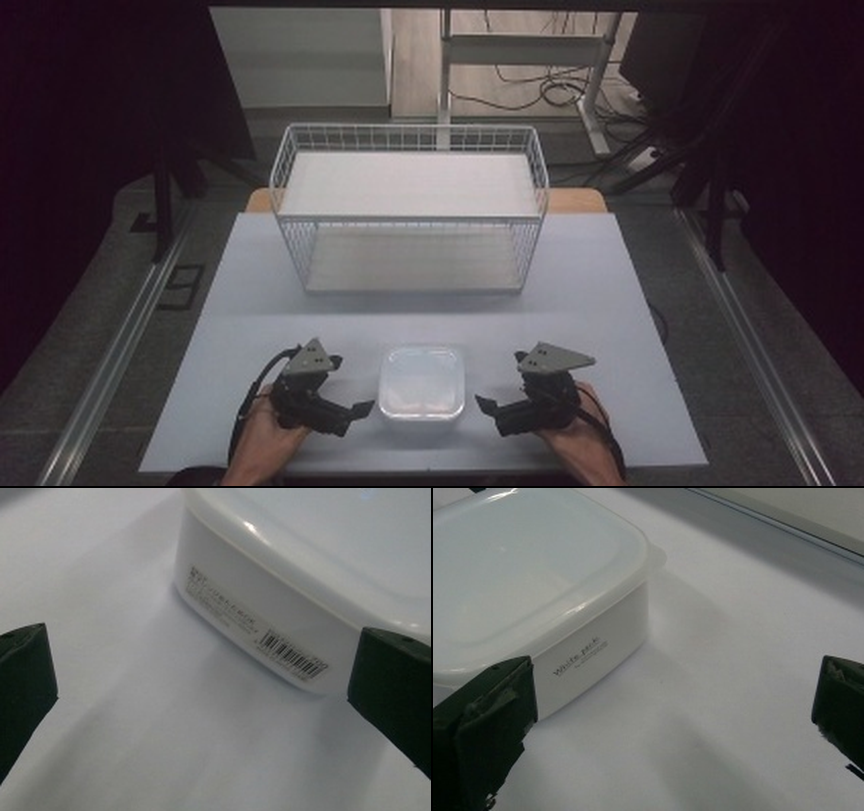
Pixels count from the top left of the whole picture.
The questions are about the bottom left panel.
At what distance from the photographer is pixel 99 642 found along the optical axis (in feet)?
0.448

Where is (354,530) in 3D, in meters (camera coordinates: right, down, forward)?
(0.048, -0.042, 0.115)

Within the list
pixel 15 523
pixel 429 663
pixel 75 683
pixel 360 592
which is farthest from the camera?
pixel 15 523

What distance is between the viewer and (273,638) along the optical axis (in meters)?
0.134

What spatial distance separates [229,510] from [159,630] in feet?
0.212

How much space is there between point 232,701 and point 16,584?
0.378ft

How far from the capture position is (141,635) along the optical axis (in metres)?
0.144

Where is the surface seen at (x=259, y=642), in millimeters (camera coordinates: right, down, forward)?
(19, -3, 139)

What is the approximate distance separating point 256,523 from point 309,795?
103 mm

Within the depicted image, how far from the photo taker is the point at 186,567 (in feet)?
0.449

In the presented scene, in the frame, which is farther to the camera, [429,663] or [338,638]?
[338,638]

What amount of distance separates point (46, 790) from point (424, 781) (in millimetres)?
150

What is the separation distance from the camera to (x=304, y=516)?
0.371 ft

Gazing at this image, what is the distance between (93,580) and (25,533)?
0.049 m

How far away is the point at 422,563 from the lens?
0.114m

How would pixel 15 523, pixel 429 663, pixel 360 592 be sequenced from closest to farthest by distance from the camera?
1. pixel 429 663
2. pixel 360 592
3. pixel 15 523

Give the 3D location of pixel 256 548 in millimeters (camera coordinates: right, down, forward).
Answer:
(13, -33, 104)

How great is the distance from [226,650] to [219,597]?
1.12 inches

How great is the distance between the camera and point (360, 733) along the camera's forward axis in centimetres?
14.7

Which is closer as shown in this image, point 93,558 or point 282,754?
point 282,754

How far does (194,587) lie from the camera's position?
0.462 feet

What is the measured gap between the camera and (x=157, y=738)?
0.402 feet

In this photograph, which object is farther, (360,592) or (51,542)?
(51,542)
